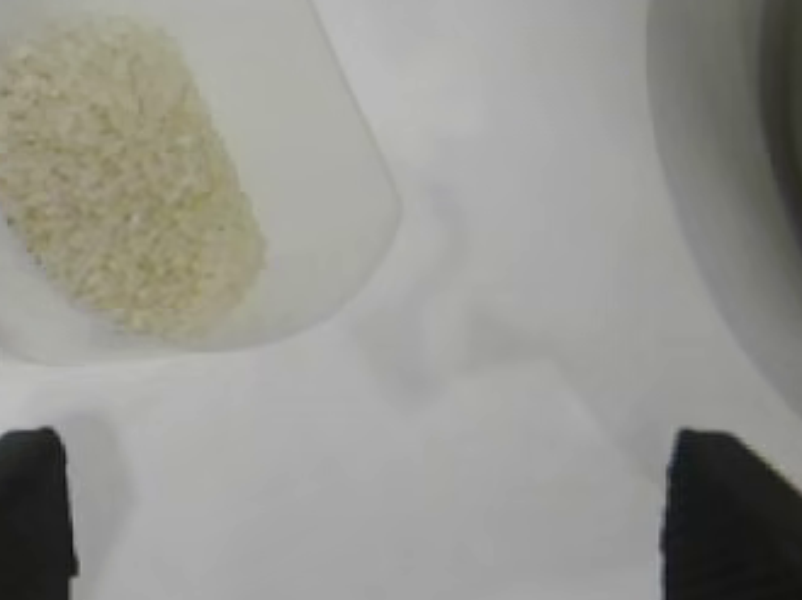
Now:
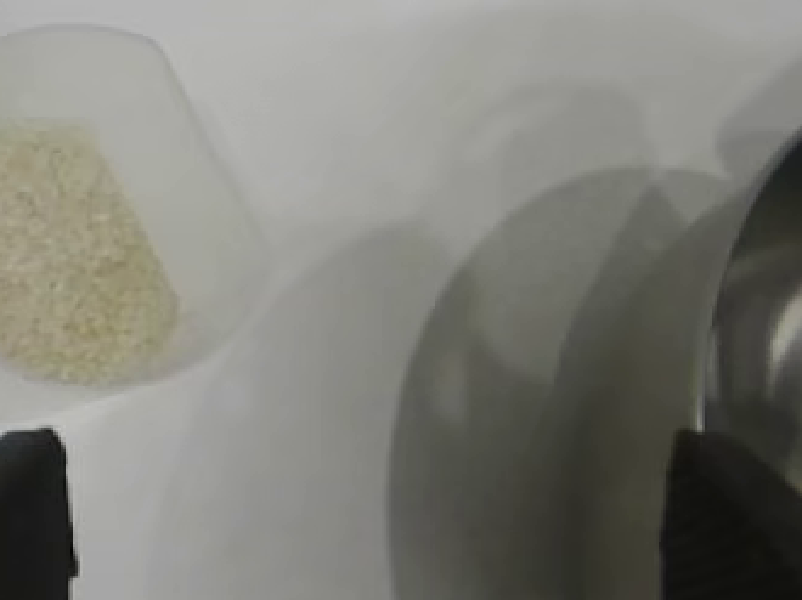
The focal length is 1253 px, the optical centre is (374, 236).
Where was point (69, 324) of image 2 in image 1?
[144, 262]
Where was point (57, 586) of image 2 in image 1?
on the gripper
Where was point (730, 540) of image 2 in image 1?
on the gripper
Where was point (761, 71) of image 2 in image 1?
out of view
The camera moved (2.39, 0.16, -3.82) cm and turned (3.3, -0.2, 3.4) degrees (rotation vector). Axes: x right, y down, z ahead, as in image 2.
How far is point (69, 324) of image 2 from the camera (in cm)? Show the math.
In image 1: (144, 262)
Lens distortion: small
With the camera's turn undone = (144, 262) rotated by (-3.3, 0.2, -3.4) degrees = (152, 348)
Shift in x = 152 - 69 = 83 px
Pixels from centre = 152 - 374 = -222 px
Depth = (focal length * move right - pixels from centre * move ahead) / shift = (1253 * 2.39 - (-222) * (-3.82)) / 83 = (2994.67 - 848.04) / 83 = 2146.63 / 83 = 25.9 cm
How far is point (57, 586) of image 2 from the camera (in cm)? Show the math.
In image 1: it moves with the camera, so can't triangulate
Estimated depth ≈ 11.7 cm
